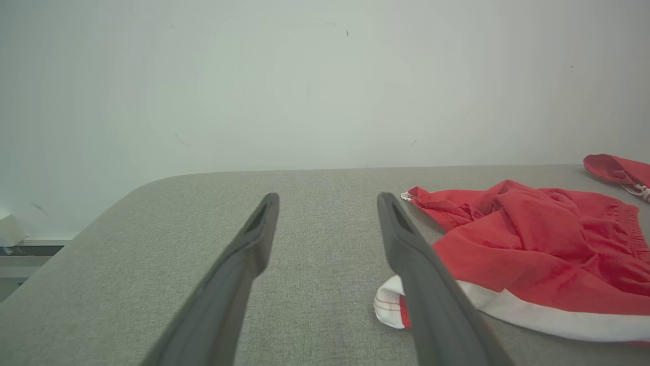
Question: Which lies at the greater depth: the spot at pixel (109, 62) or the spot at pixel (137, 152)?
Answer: The spot at pixel (137, 152).

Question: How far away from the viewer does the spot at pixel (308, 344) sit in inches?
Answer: 7.8 inches.

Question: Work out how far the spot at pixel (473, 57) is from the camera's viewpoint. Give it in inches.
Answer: 22.4 inches.

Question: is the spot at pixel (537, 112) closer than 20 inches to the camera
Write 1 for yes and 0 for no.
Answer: 0

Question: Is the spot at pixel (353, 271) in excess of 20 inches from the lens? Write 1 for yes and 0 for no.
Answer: 0

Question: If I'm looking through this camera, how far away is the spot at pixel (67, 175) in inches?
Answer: 24.6 inches.

